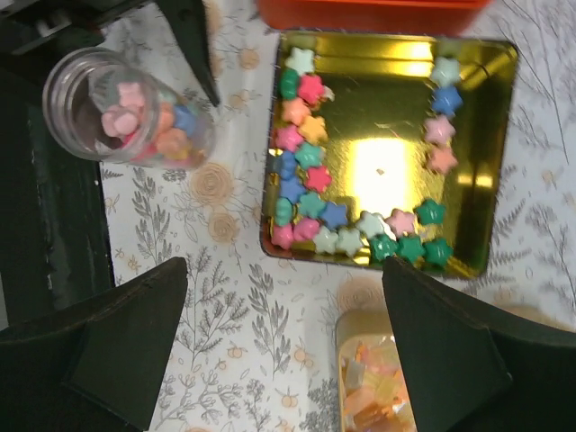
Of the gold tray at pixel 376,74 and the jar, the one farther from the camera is the gold tray.
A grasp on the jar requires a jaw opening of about 6cm.
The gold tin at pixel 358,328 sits 28cm from the camera.
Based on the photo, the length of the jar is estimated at 12cm.
